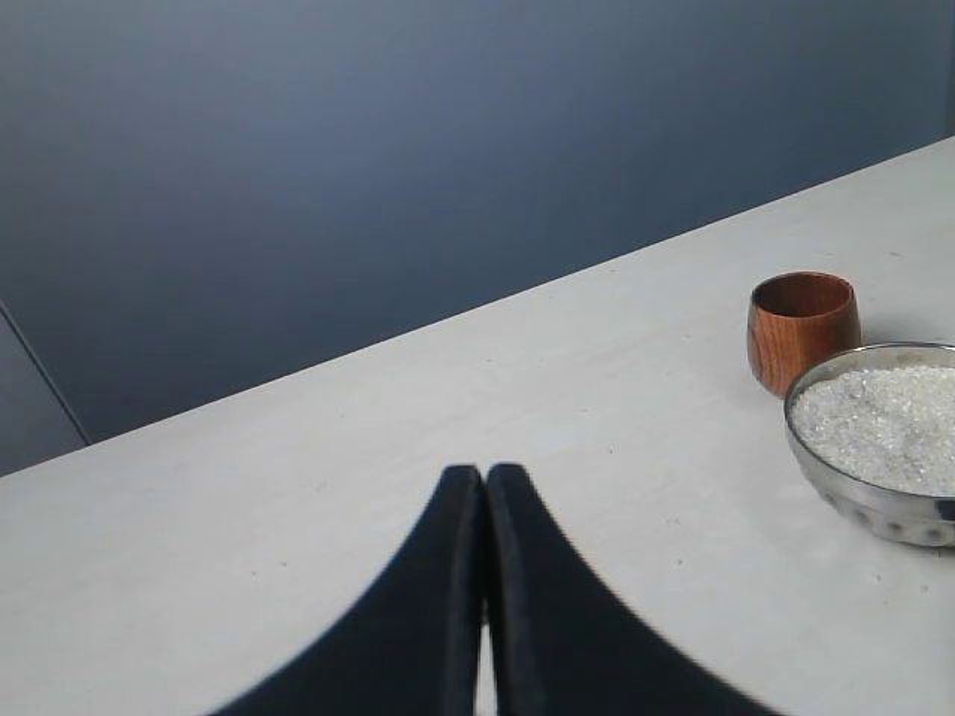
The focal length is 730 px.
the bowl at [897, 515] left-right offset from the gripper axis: 9 inches to the right.
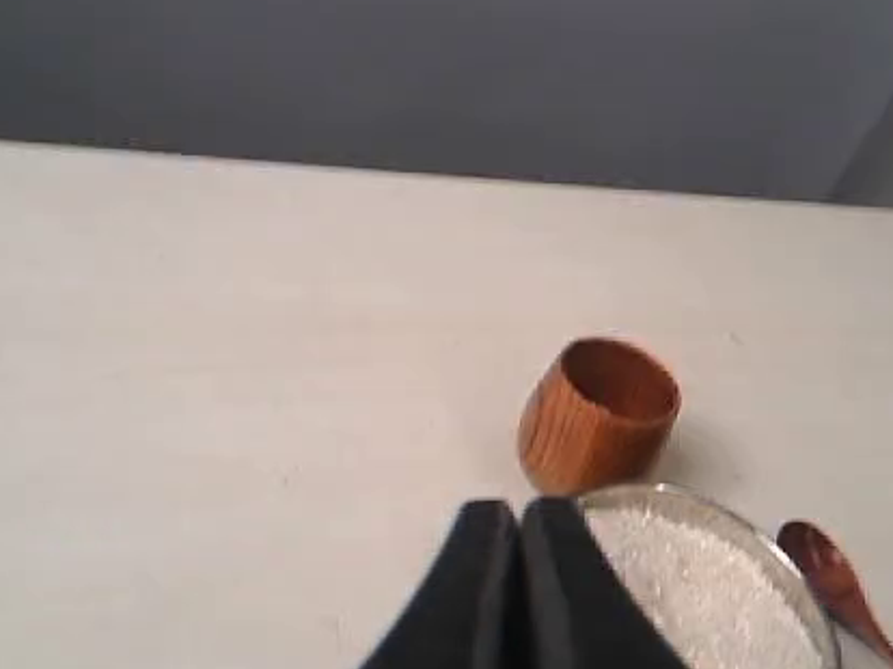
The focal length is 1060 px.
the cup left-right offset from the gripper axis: 2 inches to the right.
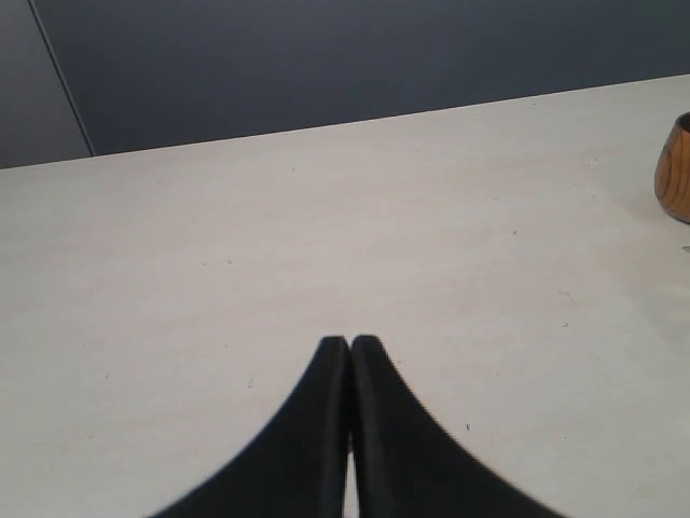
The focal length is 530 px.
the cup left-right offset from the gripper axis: 11 inches to the right.
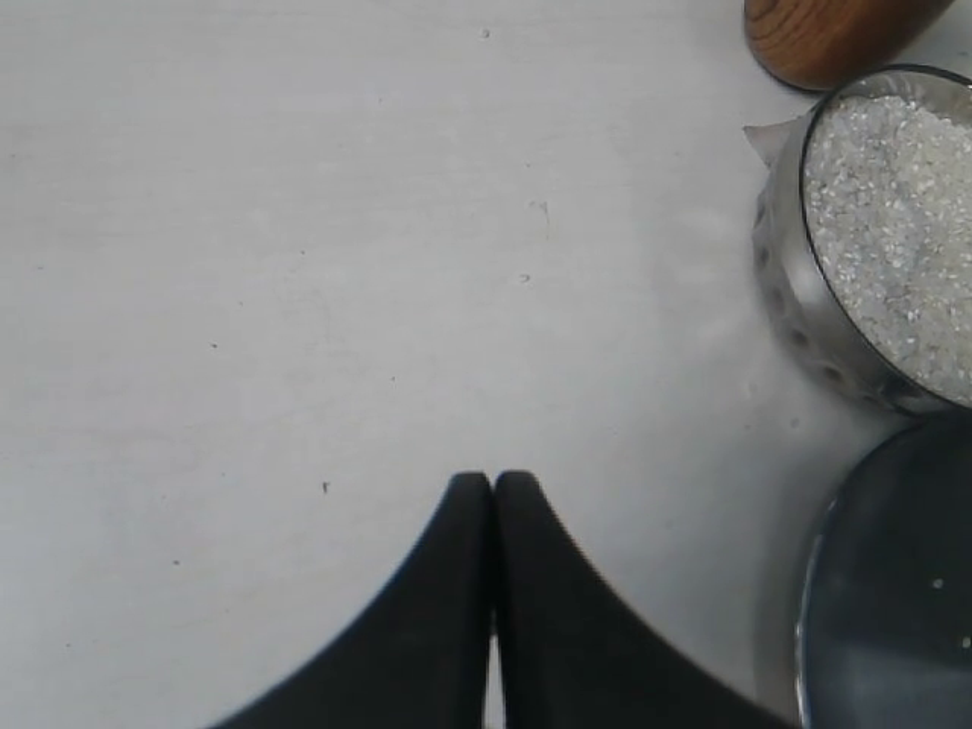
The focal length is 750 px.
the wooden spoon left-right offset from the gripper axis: 6 inches to the right.
